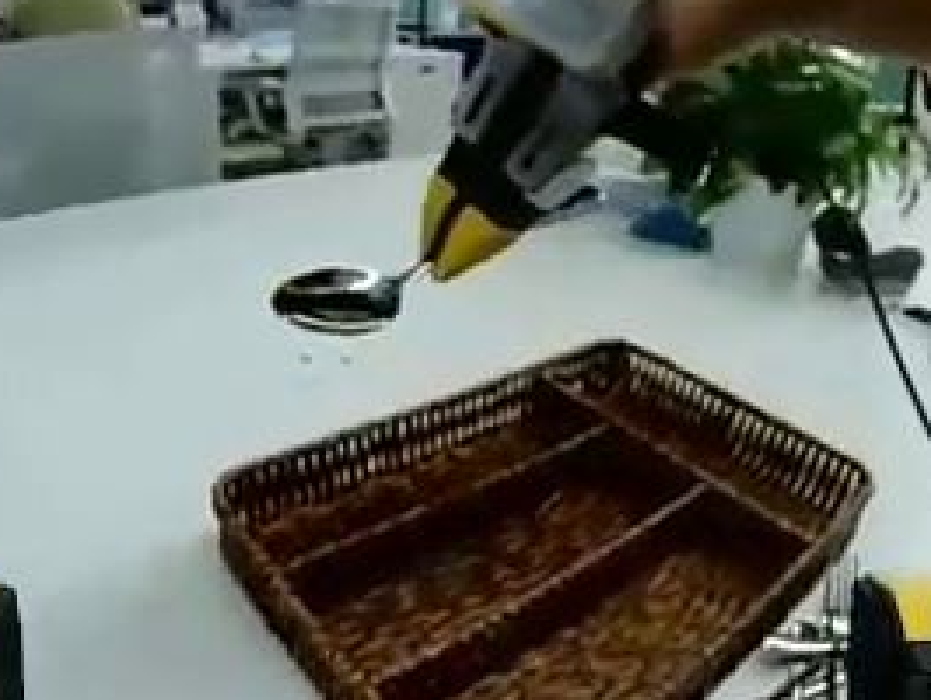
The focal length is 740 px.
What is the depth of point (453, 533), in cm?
41.7
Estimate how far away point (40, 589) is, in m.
0.364
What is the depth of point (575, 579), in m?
0.353
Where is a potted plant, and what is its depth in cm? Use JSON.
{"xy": [785, 134], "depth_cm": 75.5}
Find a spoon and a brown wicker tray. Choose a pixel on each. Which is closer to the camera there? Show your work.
Spoon: at (344, 295), depth ≈ 33.7 cm
Brown wicker tray: at (516, 572), depth ≈ 40.1 cm
Depths: 33.7 < 40.1
Closer: spoon
